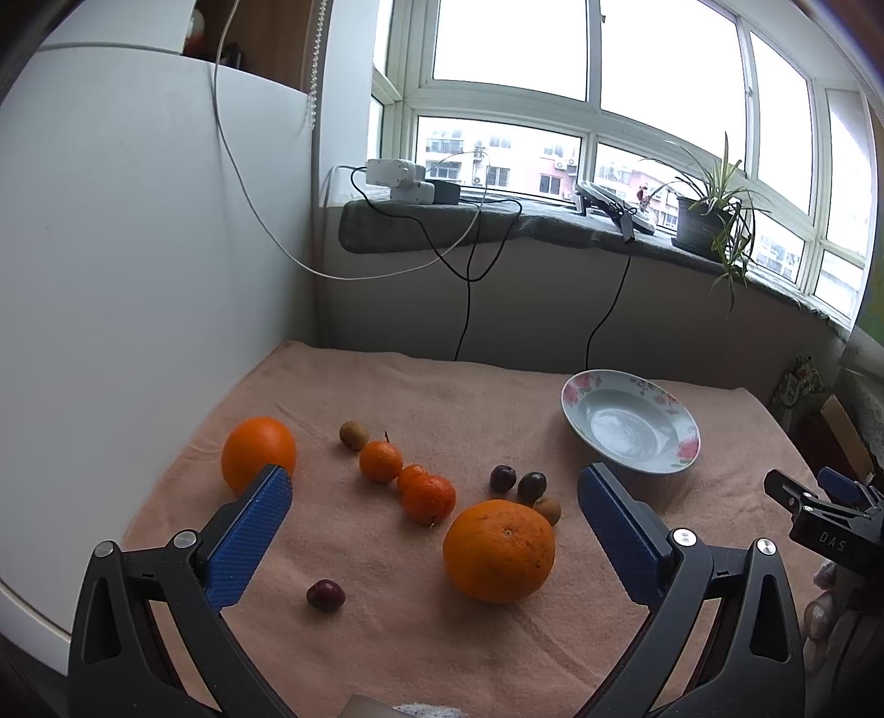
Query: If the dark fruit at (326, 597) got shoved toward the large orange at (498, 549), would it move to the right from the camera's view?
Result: yes
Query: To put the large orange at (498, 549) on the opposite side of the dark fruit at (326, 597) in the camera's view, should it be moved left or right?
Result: left
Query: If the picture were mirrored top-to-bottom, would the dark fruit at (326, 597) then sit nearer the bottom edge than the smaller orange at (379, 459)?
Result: no
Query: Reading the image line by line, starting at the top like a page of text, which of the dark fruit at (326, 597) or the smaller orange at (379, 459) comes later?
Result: the dark fruit
